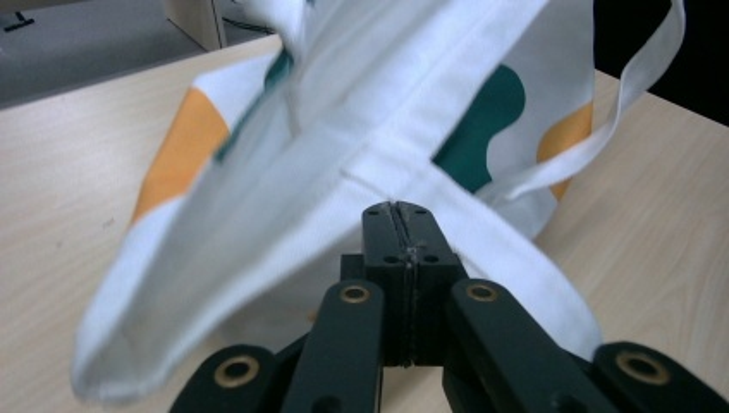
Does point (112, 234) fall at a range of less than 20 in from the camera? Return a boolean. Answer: True
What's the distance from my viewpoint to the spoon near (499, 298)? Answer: Not visible.
